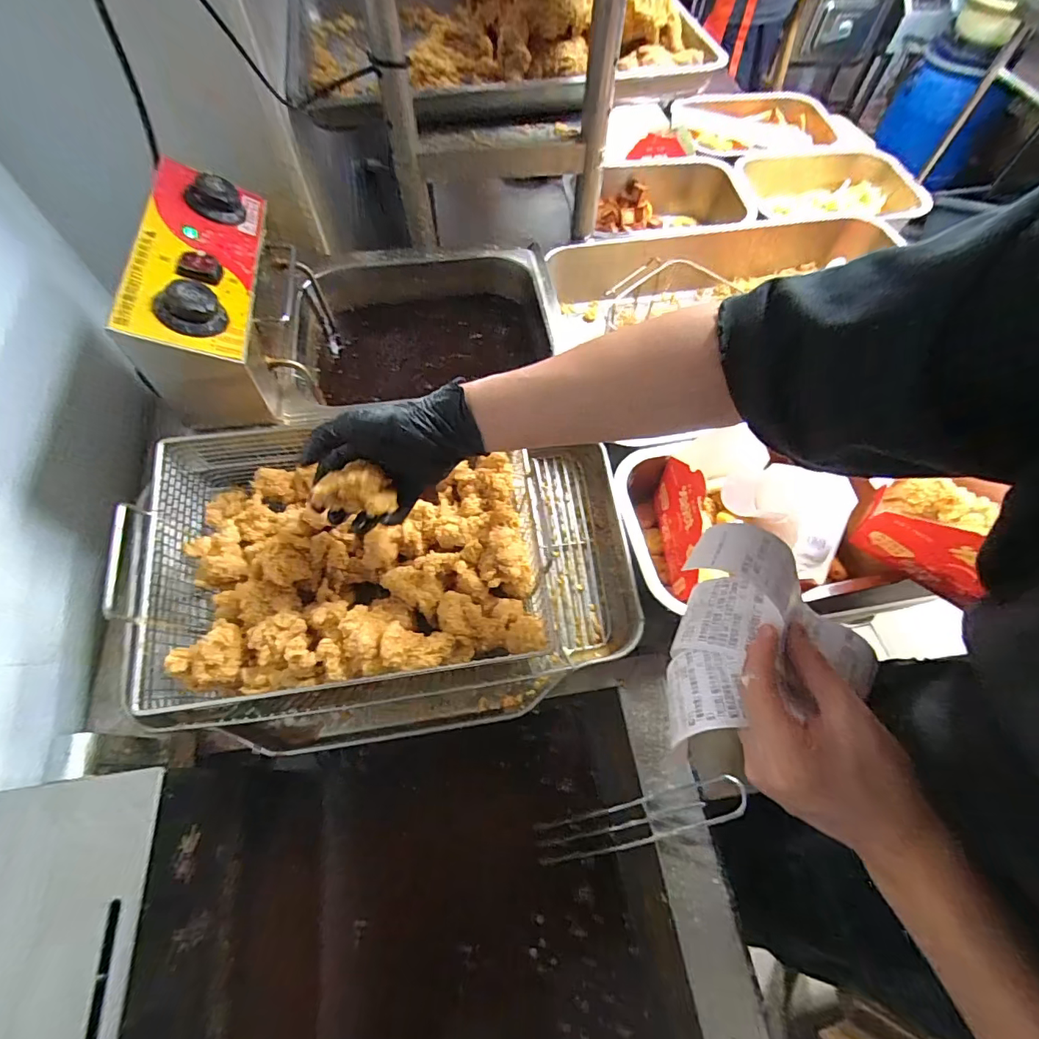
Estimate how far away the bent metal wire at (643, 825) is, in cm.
48.7
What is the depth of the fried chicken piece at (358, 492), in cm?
41.2
